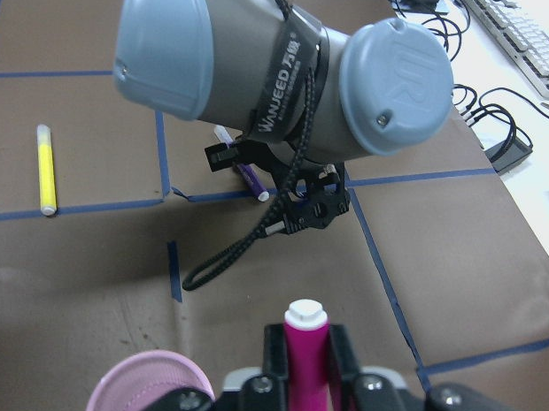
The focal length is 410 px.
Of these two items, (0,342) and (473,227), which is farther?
(473,227)

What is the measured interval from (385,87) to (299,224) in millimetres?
178

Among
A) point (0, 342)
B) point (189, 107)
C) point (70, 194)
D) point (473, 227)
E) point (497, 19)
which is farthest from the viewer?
point (497, 19)

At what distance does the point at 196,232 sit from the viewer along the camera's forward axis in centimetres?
48.5

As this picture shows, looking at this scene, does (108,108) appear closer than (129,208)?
No

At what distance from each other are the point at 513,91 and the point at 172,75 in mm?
872

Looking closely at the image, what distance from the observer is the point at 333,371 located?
138 mm

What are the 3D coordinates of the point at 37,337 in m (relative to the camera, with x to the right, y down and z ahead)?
(-0.229, 0.127, 0.397)

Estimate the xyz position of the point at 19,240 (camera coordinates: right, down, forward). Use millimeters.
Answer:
(-279, 39, 448)

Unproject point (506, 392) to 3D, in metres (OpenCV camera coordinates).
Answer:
(0.245, 0.199, 0.431)

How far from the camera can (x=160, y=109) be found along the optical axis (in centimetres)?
22.3

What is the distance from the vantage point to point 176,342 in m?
0.41

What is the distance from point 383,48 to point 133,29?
0.426 ft

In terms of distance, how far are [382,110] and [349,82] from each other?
24 millimetres

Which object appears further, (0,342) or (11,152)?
(11,152)

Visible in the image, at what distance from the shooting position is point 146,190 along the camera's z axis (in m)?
0.51

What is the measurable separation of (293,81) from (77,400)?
0.34 meters

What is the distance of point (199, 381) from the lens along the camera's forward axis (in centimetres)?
30.7

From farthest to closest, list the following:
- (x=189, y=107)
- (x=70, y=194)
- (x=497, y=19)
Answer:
1. (x=497, y=19)
2. (x=70, y=194)
3. (x=189, y=107)

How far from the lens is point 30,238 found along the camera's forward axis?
45.2cm

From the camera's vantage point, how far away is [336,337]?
5.74 inches

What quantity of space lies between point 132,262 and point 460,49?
0.85 meters

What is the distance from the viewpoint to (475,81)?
864 millimetres
